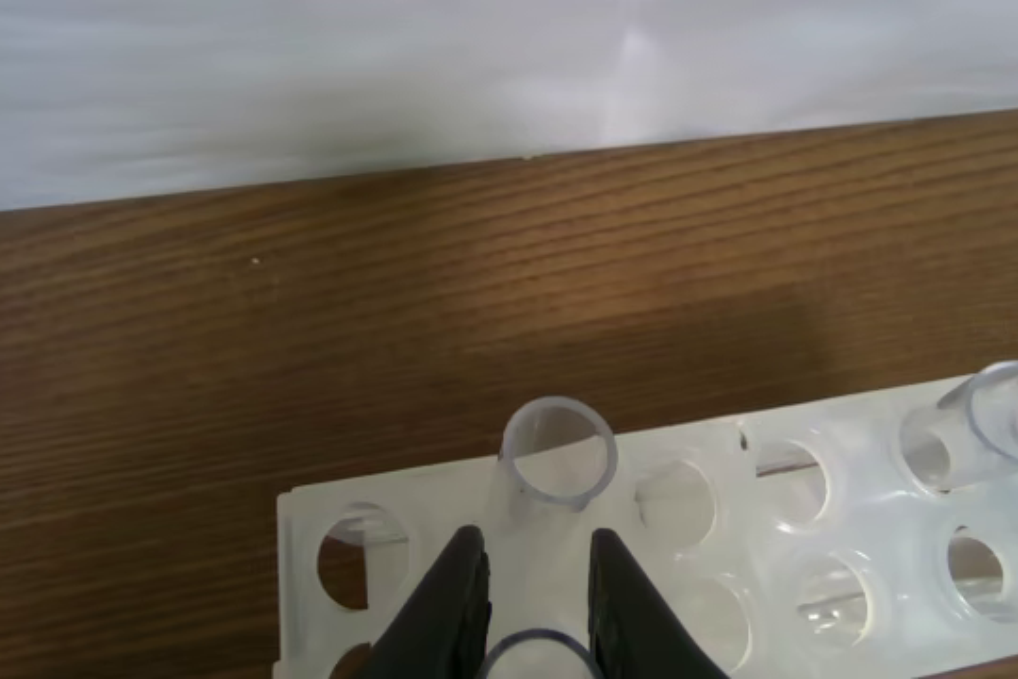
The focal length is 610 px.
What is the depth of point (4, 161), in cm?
22.6
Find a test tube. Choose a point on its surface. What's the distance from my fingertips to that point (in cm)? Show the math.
Where the fingertips would meet: pixel (537, 567), depth ≈ 9.6 cm
Test tube: pixel (1003, 427), depth ≈ 13.5 cm
Ahead = object depth − fingertip depth = 13.5 − 9.6 = 3.9 cm
Right of the fingertips ≈ 10.4 cm
Down from the fingertips ≈ -1.7 cm
Distance = √(ahead² + right² + down²) = √(3.9² + 10.4² + (-1.7)²) = 11.2 cm
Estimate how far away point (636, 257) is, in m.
0.252
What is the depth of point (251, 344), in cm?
22.7
